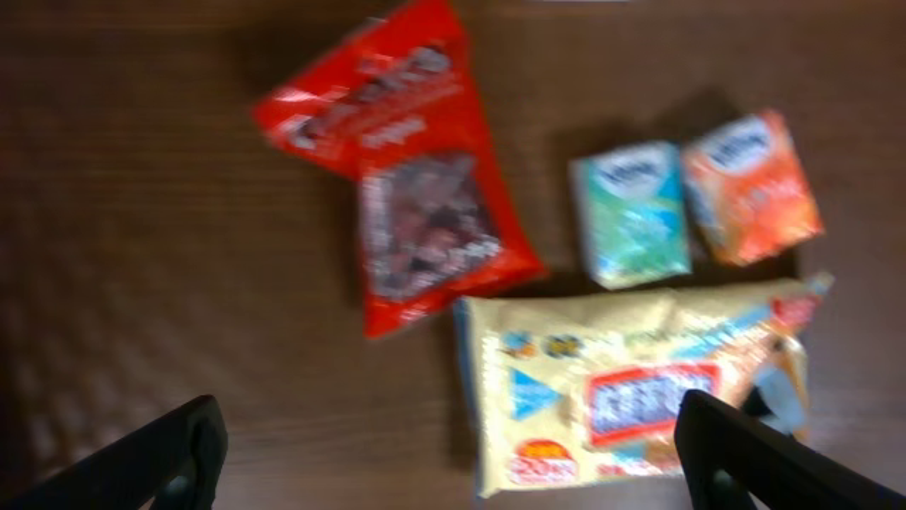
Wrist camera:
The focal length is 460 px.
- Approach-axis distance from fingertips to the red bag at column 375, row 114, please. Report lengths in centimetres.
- 15.6 centimetres
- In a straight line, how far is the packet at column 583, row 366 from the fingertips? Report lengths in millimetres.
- 186 millimetres
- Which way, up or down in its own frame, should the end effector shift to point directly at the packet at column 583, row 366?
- Down
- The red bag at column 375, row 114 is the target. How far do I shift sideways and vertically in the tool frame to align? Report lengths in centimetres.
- Left 3.7 centimetres / up 3.7 centimetres
